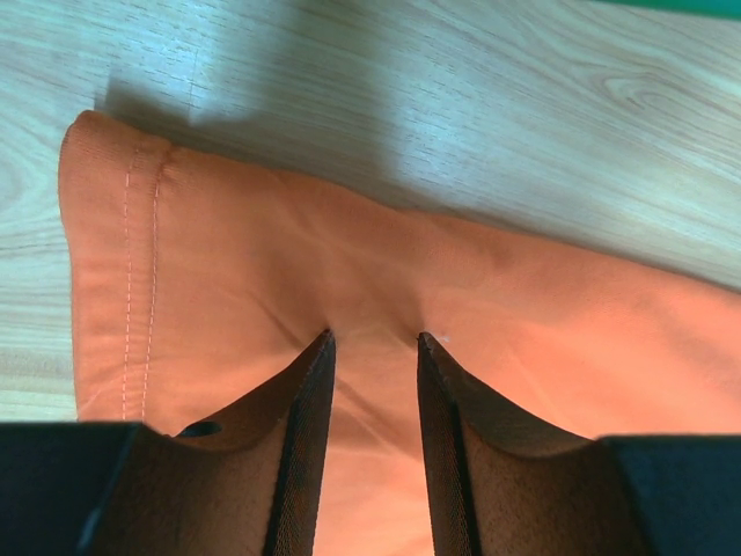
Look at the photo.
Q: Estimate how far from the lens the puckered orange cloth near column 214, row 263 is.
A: Roughly 12.3 centimetres.
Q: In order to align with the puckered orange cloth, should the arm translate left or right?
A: Confirmed: left.
